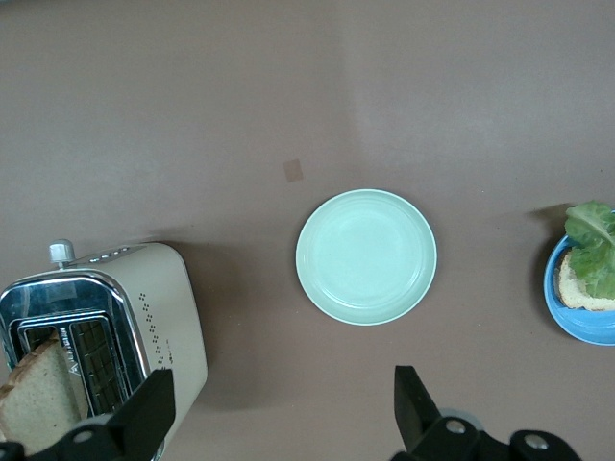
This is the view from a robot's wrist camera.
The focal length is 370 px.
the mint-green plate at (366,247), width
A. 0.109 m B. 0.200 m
B
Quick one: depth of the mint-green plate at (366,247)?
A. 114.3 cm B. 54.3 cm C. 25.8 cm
B
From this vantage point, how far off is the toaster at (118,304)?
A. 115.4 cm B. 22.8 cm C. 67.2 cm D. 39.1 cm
D
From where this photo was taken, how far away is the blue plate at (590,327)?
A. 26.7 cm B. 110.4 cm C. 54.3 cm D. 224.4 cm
C
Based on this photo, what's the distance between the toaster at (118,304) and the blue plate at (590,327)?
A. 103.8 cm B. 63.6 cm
B
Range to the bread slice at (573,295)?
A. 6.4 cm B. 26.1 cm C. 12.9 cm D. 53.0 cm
D
